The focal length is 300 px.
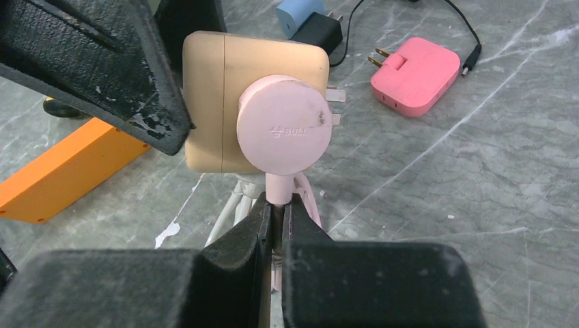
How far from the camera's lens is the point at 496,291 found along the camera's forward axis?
192 mm

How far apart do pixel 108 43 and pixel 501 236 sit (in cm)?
24.6

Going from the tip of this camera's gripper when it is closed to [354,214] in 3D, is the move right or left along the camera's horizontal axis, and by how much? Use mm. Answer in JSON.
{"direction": "right", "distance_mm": 54}

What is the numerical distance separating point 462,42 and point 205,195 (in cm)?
27.7

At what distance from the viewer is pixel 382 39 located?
0.29 meters

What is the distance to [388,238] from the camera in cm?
22.3

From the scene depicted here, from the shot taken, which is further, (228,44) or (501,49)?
(501,49)

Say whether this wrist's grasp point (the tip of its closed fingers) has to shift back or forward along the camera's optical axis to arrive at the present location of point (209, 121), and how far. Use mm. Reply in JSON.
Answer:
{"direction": "back", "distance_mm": 35}

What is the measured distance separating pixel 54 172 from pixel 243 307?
329 millimetres

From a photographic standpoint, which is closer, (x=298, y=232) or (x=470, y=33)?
(x=298, y=232)

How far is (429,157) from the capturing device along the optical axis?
0.778 ft

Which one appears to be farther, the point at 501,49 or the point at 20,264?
the point at 20,264

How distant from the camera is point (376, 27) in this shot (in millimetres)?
302

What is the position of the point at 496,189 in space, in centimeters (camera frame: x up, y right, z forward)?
(-2.0, 14.8, 21.5)

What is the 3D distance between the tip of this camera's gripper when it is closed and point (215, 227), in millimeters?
129

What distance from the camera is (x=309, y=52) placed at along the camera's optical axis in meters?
0.11

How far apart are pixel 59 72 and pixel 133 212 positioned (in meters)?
0.24

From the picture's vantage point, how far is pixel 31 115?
41.7cm

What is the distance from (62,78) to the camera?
0.09 meters

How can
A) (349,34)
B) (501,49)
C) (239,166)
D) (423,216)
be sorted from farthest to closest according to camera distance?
1. (349,34)
2. (501,49)
3. (423,216)
4. (239,166)

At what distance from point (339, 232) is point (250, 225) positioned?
5.85 inches

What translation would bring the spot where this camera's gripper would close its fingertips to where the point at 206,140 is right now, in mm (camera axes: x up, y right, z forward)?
(28, -29, -32)

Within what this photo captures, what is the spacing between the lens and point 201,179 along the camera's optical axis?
0.29 metres

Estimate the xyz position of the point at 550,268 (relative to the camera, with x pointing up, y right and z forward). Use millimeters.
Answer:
(-68, 165, 189)

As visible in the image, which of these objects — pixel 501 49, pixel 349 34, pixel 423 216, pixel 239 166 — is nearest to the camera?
pixel 239 166

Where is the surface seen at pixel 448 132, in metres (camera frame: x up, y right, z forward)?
(0.024, 0.125, 0.240)

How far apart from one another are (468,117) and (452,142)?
26mm
